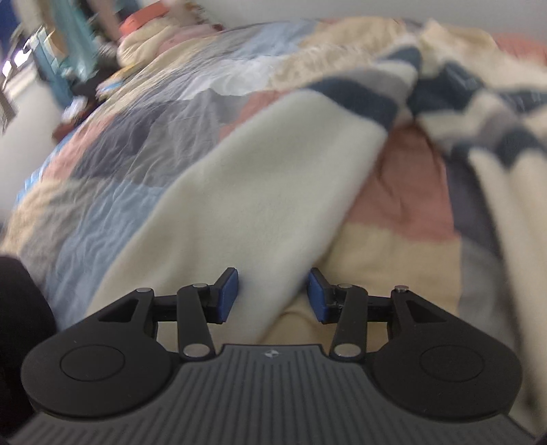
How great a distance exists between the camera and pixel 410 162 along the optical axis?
0.689ft

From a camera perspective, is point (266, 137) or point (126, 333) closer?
point (126, 333)

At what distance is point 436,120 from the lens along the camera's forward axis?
0.21 m

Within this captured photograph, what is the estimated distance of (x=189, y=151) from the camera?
0.936 ft

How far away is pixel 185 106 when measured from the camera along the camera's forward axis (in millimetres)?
357

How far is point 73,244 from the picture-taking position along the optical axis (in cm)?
23.8

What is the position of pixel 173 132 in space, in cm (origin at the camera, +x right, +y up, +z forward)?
(-13.8, 11.3, 32.2)

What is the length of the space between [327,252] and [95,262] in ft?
0.73

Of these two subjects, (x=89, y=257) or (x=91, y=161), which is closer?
(x=89, y=257)

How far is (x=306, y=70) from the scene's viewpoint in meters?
0.36

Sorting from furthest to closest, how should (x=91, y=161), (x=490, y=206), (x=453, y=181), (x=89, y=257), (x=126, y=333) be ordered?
(x=91, y=161) > (x=89, y=257) > (x=453, y=181) > (x=490, y=206) > (x=126, y=333)

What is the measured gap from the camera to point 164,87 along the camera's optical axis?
45.9cm

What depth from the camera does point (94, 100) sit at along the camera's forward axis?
1.25 metres

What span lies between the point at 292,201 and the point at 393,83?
15.4 cm

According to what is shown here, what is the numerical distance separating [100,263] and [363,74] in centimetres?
31.5

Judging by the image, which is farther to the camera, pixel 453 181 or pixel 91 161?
pixel 91 161

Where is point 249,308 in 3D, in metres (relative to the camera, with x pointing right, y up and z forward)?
(-0.013, -0.053, 0.137)

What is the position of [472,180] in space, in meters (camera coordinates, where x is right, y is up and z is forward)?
(0.173, 0.029, 0.172)

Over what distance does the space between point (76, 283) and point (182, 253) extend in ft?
0.52

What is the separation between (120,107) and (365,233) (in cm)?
56.2

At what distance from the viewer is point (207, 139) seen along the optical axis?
0.28 metres

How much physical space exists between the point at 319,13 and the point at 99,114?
4.714 feet

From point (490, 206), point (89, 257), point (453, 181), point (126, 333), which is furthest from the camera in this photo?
point (89, 257)
